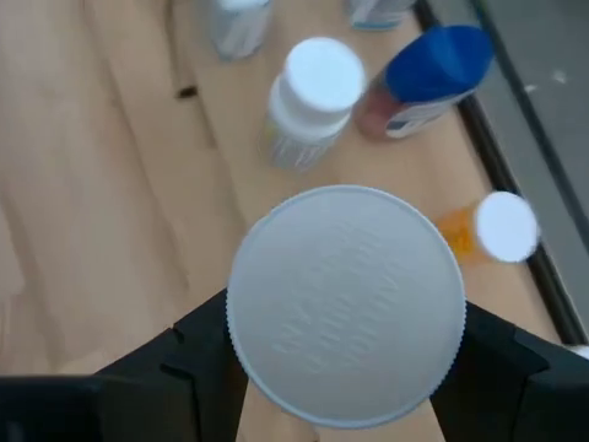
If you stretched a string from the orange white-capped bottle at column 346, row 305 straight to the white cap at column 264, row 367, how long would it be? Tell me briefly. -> Close to 0.019 meters.
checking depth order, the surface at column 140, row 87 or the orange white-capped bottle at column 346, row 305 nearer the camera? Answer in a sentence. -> The orange white-capped bottle at column 346, row 305 is the nearer one.
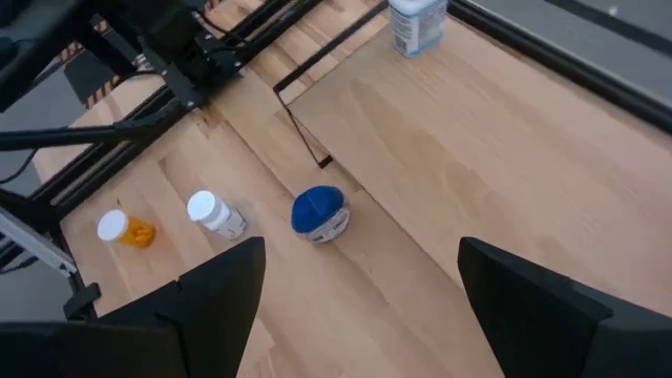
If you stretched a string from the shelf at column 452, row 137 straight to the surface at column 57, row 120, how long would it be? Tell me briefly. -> Close to 2.213 meters.
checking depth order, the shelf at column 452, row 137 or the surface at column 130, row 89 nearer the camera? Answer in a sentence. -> The shelf at column 452, row 137 is the nearer one.
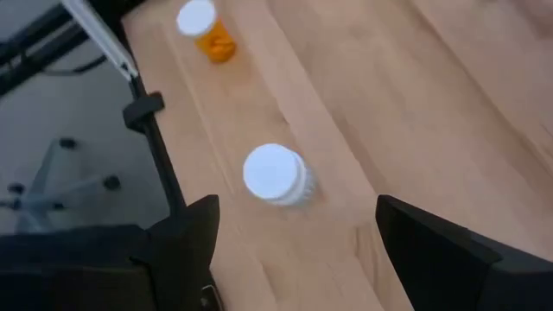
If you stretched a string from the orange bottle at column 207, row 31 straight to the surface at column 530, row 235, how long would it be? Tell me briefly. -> Close to 0.361 meters.
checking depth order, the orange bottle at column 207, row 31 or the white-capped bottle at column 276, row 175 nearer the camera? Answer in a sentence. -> The white-capped bottle is the nearer one.
